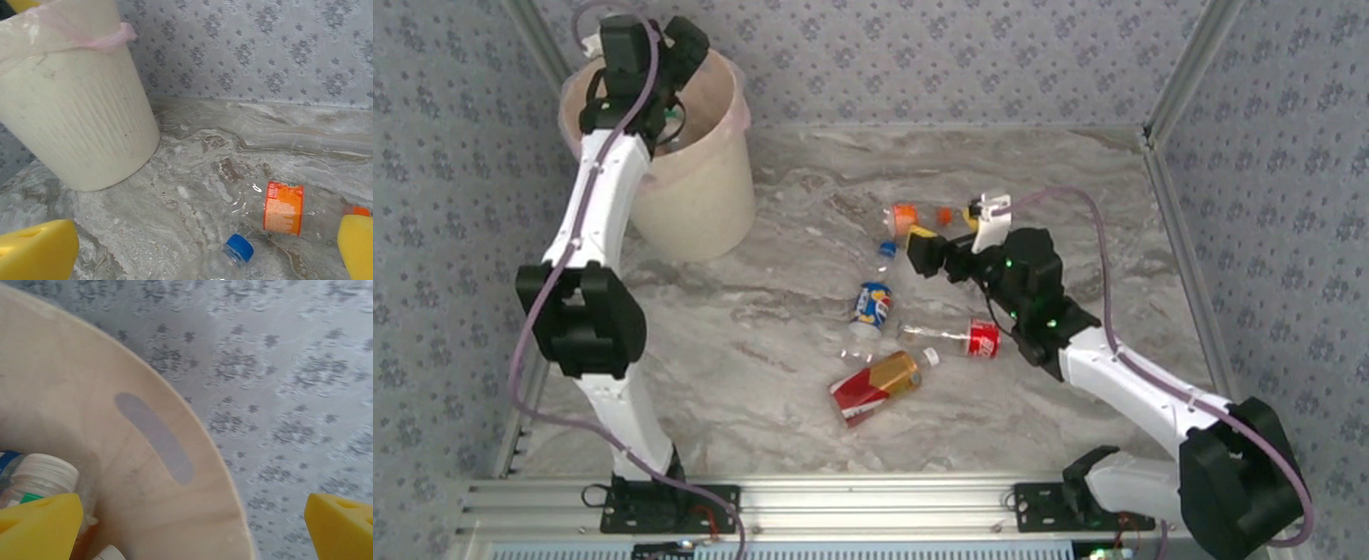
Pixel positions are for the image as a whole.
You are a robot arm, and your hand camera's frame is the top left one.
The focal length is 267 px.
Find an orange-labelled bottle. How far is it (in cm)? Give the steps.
Pixel: (283, 207)
Edge pixels: (291, 234), (302, 185)
Apparent span = √((302 - 291)² + (234 - 185)²) = 50 px
Physical span ≈ 5.7 cm
Depth = focal length · physical span / apparent span = 267 · 5.7 / 50 = 30.4 cm
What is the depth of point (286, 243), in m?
0.317
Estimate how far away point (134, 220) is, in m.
0.408
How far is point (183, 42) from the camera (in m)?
0.603
